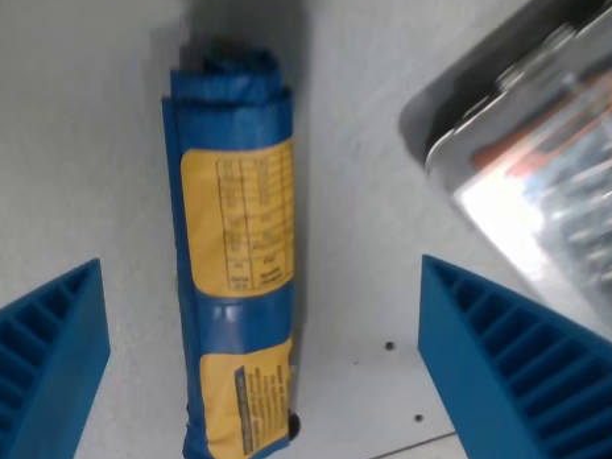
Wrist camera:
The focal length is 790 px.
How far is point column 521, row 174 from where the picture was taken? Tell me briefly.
Somewhere near 25.1 cm.
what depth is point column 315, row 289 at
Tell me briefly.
Estimated at 28.6 cm.
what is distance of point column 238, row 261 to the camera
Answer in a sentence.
It's 24.6 cm away.
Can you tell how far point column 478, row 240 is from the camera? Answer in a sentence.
It's 28.3 cm away.
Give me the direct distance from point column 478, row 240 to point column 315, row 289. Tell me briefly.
Close to 5.9 cm.
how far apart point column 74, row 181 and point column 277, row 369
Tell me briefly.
Approximately 9.3 cm.
